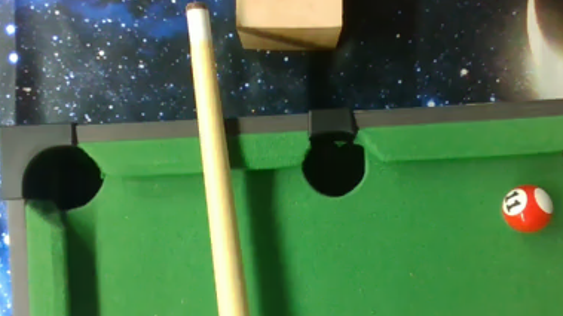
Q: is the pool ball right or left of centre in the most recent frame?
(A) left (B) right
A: B
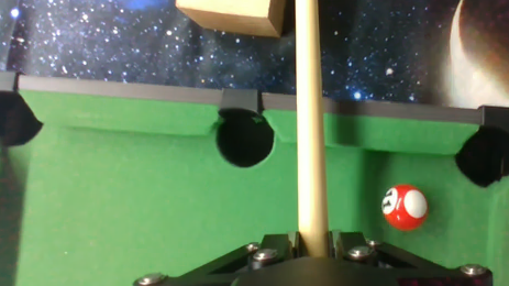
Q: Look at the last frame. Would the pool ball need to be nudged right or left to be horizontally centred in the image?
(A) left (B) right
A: A
